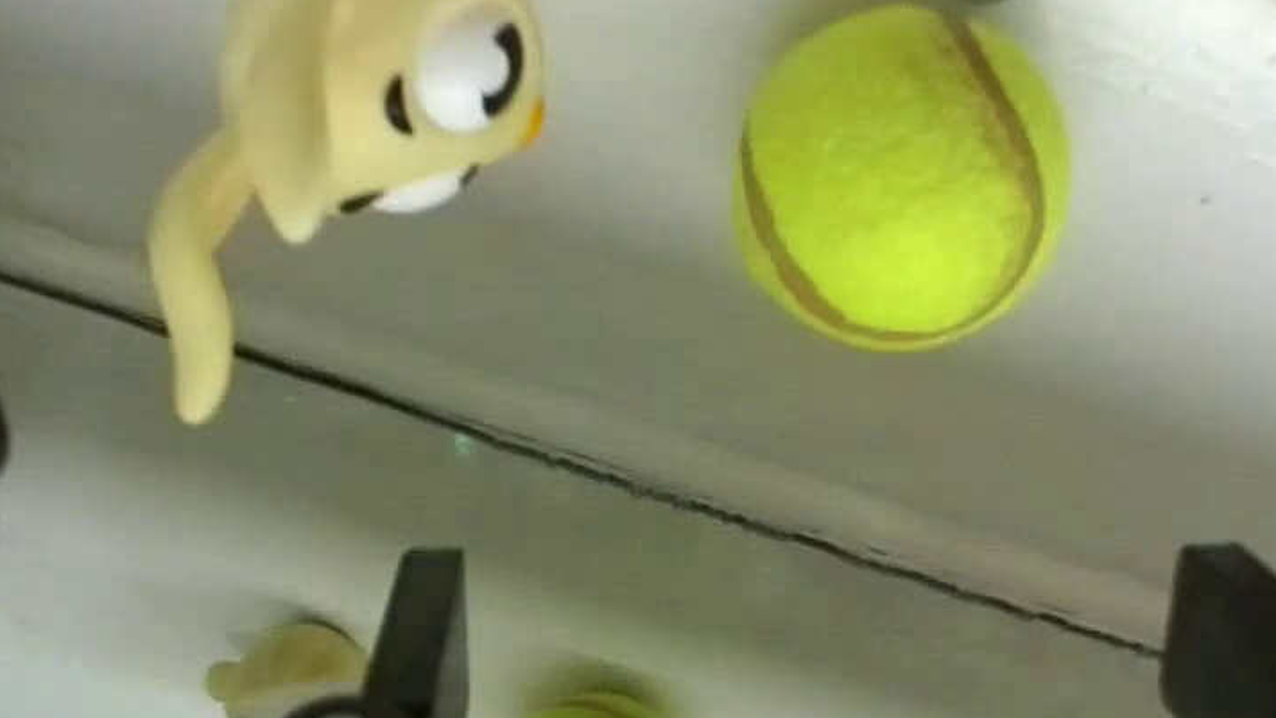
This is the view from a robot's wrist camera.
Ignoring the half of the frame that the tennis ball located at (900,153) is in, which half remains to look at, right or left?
left
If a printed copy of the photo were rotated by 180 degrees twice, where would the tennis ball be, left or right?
right
